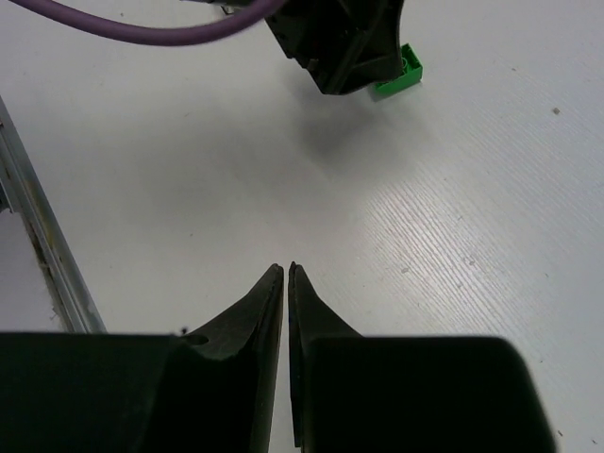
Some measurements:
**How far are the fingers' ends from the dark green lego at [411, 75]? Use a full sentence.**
The dark green lego at [411, 75] sits 285 millimeters from the gripper's fingertips.

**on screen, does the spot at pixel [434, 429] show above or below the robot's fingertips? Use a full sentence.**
The spot at pixel [434, 429] appears below the robot's fingertips in the shot.

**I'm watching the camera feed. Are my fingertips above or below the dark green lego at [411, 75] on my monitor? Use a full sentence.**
In the image, the fingertips are below the dark green lego at [411, 75].

